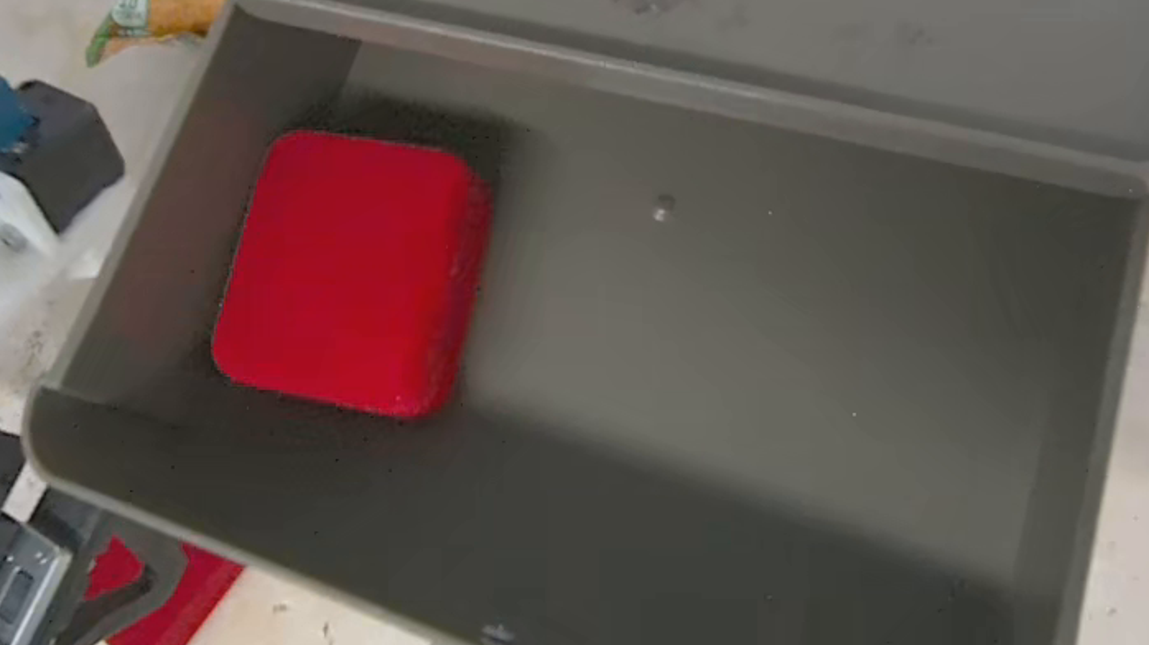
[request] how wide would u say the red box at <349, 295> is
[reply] About 54 mm.
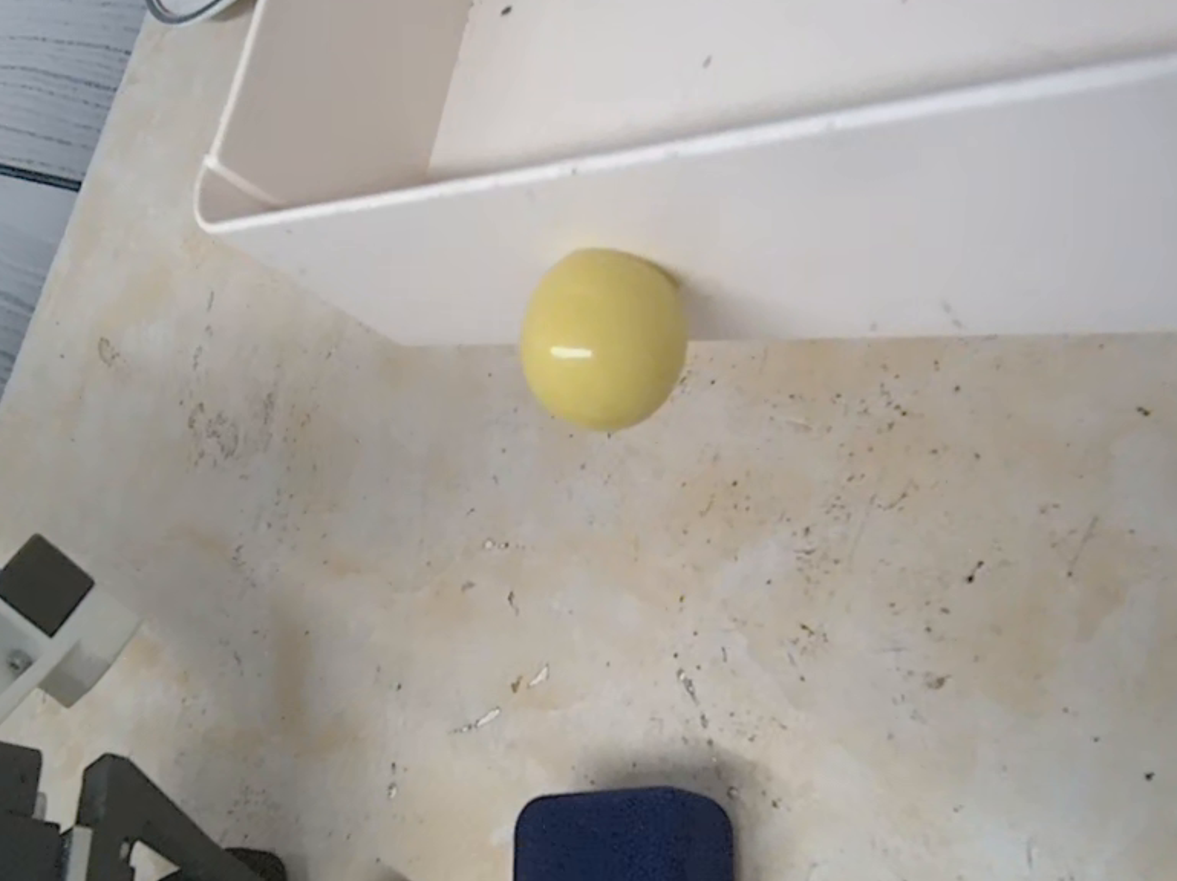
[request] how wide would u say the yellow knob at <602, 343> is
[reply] About 27 mm.
